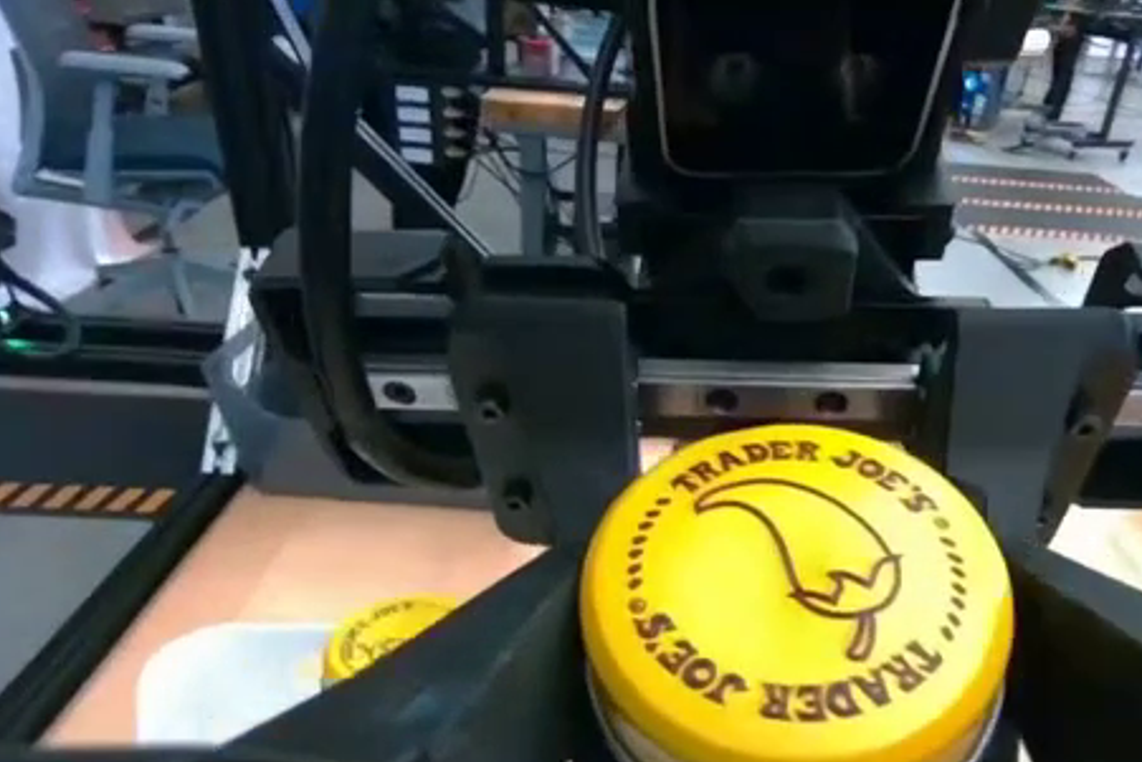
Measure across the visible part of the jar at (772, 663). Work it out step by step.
Actual size ≈ 4.3 cm
Edges: (586, 663), (1009, 663)
Apparent size = 1009 − 586 = 423 px
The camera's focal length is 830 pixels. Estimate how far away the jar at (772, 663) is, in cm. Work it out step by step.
Depth = focal length × actual size / apparent size = 830 × 4.3 / 423 = 8.4 cm
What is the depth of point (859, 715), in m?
0.08
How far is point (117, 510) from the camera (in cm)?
183.0
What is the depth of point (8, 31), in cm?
230.3
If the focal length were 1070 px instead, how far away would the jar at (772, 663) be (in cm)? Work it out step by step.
Depth = focal length × actual size / apparent size = 1070 × 4.3 / 423 = 10.9 cm
